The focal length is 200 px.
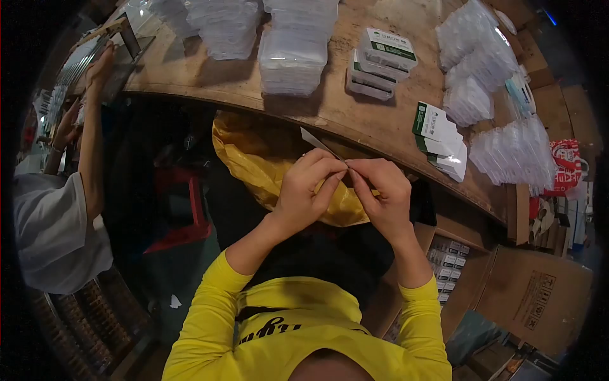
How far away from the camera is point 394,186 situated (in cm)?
19.5

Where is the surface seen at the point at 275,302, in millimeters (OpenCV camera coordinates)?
(-69, 196, 336)

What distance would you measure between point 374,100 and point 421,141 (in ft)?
0.39

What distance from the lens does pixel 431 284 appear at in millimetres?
264

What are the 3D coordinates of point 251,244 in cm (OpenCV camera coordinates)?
(-7.8, 5.7, 24.2)

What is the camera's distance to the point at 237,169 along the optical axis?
38.8cm

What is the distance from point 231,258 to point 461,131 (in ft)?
1.78

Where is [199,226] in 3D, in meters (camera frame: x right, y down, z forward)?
(-0.501, 0.114, 0.769)

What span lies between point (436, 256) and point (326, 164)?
0.76 m

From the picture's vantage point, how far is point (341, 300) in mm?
357

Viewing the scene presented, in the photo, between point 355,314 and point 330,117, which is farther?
point 355,314

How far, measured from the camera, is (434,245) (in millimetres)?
725

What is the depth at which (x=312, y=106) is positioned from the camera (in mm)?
292

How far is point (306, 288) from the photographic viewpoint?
35.3 cm

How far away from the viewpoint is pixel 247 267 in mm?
253

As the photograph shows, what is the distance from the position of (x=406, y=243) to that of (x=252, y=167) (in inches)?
12.59

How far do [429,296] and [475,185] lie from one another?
0.30 meters

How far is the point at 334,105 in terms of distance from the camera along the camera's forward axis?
0.975ft

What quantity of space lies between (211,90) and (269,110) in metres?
0.12
